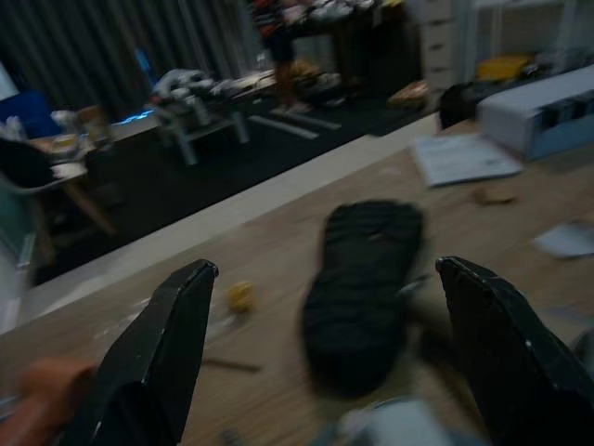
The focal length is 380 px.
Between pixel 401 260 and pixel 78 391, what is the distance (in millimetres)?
281

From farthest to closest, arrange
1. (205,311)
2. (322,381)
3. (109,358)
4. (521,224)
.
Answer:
(521,224) > (322,381) > (205,311) > (109,358)

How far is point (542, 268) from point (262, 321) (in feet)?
0.805

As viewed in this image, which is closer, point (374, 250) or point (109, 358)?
point (109, 358)

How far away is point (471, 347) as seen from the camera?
90mm

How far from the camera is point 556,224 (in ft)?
1.217

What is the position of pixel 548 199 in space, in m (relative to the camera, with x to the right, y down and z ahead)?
(0.266, -0.023, 0.410)

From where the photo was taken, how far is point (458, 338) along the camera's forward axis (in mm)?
97

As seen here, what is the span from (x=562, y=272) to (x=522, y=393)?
302 mm

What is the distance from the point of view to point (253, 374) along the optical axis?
0.289 m

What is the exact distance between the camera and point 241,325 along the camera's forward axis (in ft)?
1.093

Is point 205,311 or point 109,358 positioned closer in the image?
point 109,358

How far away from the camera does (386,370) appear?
0.265 metres

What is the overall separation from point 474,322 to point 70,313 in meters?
0.433

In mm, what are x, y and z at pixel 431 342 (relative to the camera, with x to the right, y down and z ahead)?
(95, 89, 280)

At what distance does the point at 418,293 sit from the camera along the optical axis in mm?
286

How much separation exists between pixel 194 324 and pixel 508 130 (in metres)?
0.530

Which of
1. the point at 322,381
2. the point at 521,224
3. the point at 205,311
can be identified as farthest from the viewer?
the point at 521,224

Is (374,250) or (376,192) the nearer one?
(374,250)

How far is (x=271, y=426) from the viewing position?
0.249 m

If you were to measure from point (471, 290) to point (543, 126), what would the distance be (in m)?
0.482

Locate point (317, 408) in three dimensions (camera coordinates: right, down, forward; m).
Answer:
(0.011, 0.126, 0.255)

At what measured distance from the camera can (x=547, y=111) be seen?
18.43 inches
